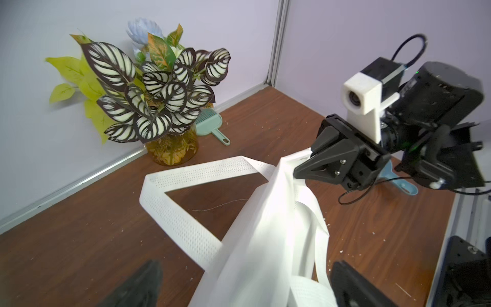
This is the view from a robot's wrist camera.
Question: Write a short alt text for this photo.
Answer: A black robot gripper holds a white bag beside a vase of leafy plants.

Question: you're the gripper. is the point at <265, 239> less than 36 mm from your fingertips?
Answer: No.

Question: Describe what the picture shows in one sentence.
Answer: A black robotic arm with a small white camera grips a white bag over a brown wood-look surface, with striped leaves in an amber vase near a pale wall.

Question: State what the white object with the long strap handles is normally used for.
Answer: Carrying things

